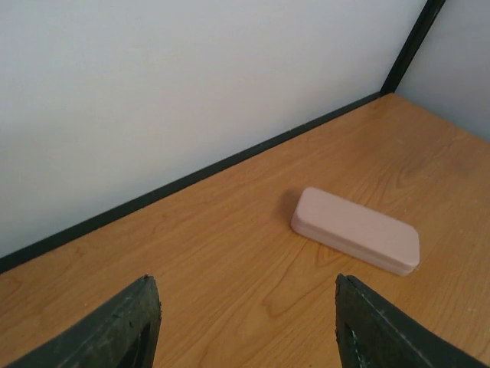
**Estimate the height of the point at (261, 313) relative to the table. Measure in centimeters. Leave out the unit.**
0.0

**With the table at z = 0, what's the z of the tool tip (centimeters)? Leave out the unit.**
22.3

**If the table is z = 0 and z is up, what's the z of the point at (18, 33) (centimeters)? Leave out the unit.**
21.1

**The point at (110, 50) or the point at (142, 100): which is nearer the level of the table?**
point at (142, 100)

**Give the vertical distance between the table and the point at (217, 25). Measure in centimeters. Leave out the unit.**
20.1

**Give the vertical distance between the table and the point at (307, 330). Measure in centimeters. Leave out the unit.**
0.0

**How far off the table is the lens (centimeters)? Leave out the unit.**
31.4

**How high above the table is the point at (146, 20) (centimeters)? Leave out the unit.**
21.3

